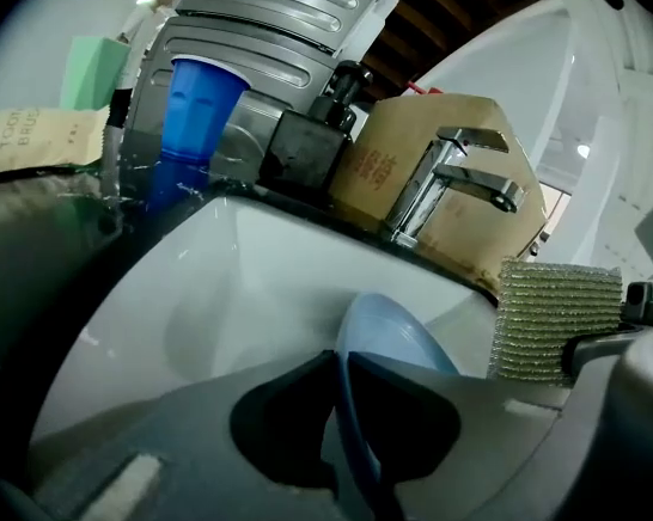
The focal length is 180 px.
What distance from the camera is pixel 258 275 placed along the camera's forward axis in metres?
0.172

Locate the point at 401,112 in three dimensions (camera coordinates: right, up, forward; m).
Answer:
(0.191, 0.390, 0.374)

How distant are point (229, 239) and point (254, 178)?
0.056 m

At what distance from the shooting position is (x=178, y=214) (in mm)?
70

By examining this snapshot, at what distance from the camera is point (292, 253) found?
0.174m

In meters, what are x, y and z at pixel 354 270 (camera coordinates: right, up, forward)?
(0.031, -0.011, 0.196)

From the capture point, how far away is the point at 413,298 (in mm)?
235

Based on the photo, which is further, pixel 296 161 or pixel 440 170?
pixel 440 170

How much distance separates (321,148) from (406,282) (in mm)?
184

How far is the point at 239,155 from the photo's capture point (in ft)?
1.315

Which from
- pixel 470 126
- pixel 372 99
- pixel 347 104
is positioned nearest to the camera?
pixel 347 104

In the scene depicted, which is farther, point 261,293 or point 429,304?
point 429,304

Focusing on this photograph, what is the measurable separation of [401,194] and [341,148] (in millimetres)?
146

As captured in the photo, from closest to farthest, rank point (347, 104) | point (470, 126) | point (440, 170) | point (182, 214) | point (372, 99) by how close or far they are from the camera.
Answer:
point (182, 214) < point (347, 104) < point (440, 170) < point (470, 126) < point (372, 99)

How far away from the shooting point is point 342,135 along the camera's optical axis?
129 millimetres

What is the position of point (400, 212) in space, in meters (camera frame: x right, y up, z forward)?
(0.103, 0.069, 0.238)

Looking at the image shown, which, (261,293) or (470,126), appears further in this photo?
(470,126)

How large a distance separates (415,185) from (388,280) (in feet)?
0.443

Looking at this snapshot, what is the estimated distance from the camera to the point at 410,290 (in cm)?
22.9

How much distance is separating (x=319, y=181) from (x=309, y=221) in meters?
0.038

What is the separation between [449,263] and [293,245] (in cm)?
27.3

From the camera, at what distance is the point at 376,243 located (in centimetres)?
18.3

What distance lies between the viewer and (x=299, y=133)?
0.129 m
